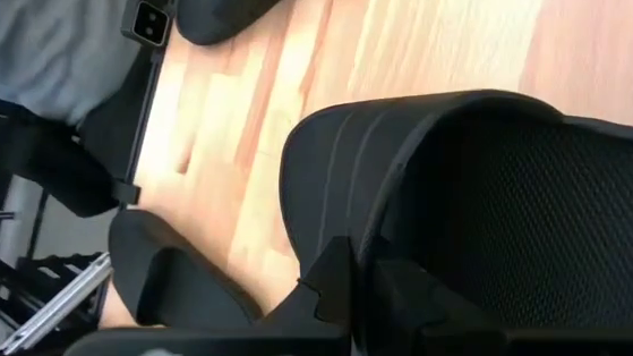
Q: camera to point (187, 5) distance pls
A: 43.9 cm.
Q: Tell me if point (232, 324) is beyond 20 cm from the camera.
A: Yes.
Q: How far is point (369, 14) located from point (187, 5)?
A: 22.2 cm.
